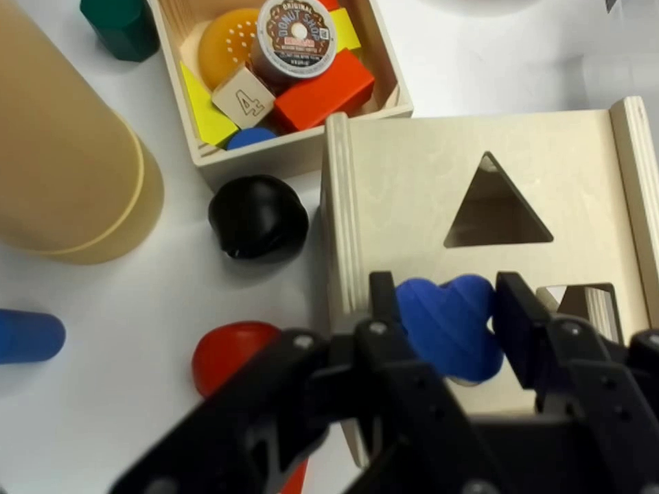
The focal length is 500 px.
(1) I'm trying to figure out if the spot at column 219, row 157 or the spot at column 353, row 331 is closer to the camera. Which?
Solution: the spot at column 353, row 331
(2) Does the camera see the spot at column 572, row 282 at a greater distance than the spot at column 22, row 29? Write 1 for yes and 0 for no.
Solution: 1
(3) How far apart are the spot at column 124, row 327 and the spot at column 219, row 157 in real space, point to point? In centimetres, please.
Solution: approx. 13.0 cm
